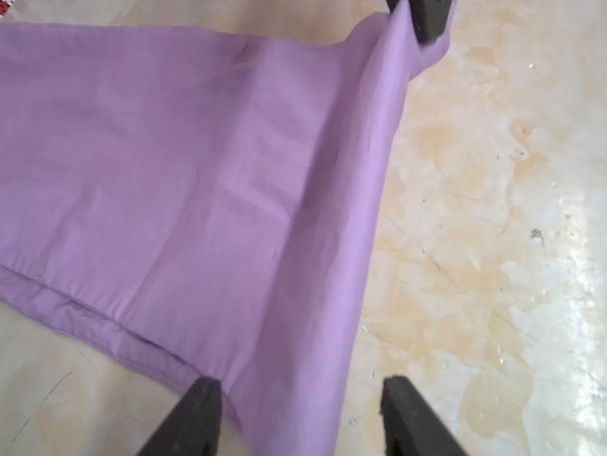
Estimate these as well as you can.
Operator: What is the depth value of the cloth at <143, 179>? Answer in a sentence.
Robot: The cloth at <143, 179> appears at a camera distance of 10.1 inches.
Operator: Looking at the gripper, is the cloth at <143, 179> off to its left or its right? Answer in a sentence.
Robot: The lateral correction needed for the cloth at <143, 179> is to the left.
